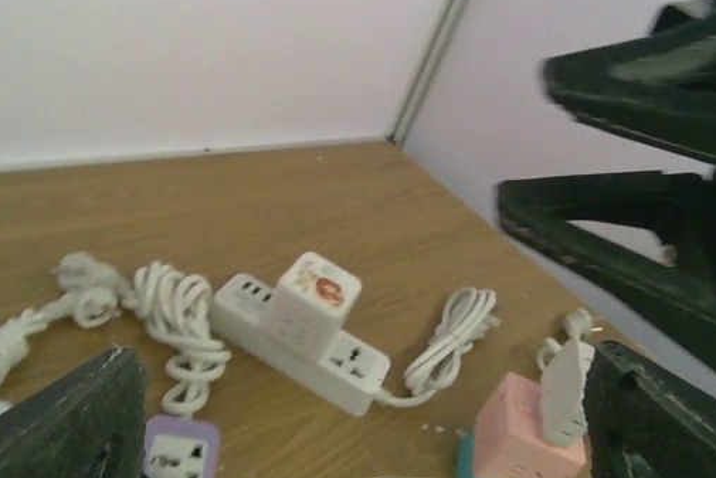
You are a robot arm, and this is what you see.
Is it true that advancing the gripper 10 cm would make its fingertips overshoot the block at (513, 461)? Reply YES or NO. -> NO.
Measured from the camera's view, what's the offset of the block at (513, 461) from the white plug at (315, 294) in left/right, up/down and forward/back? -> Right 14.3 cm; down 11.2 cm; back 3.3 cm.
